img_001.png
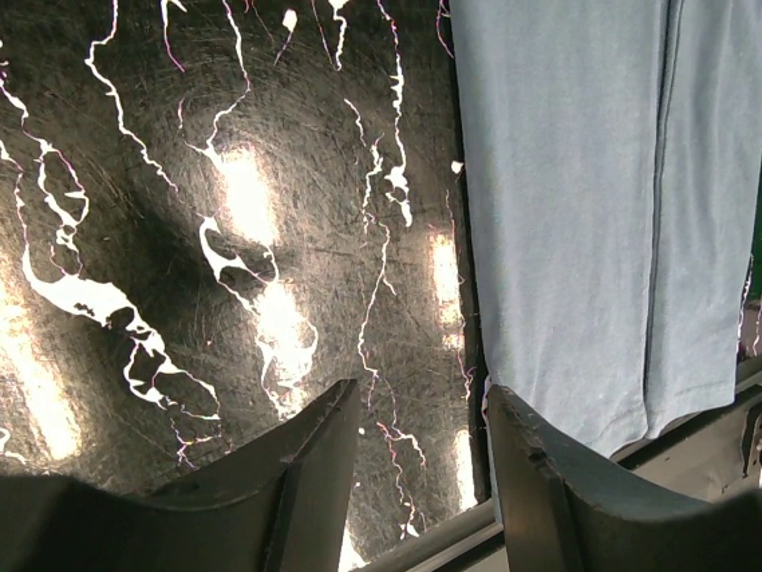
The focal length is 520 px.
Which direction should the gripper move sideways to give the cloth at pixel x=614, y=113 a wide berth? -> Left
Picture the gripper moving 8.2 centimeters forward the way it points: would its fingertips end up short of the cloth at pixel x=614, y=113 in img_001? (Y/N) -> Y
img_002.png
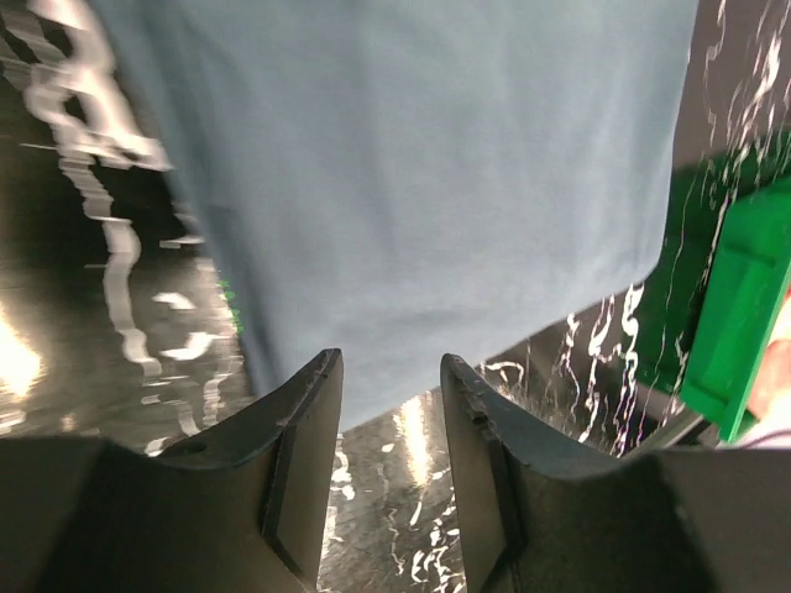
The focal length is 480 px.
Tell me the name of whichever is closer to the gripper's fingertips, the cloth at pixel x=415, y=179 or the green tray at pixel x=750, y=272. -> The cloth
